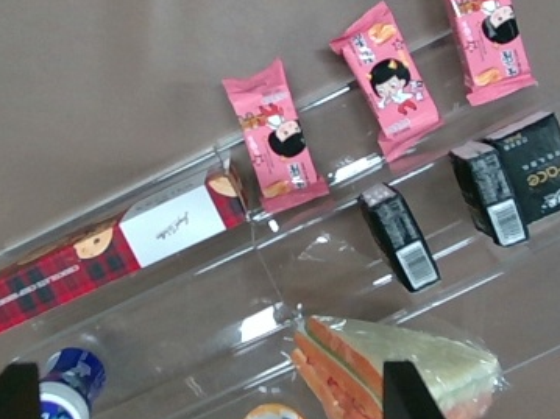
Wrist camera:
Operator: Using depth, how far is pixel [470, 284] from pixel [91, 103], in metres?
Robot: 0.404 meters
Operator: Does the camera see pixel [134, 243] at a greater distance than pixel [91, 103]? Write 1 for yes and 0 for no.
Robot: 0
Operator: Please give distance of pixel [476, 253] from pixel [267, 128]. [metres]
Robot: 0.248 meters
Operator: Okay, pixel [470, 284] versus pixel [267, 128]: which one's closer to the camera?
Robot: Pixel [267, 128]
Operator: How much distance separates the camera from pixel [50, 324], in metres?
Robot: 0.580 meters
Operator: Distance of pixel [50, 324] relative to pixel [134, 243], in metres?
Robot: 0.177 meters
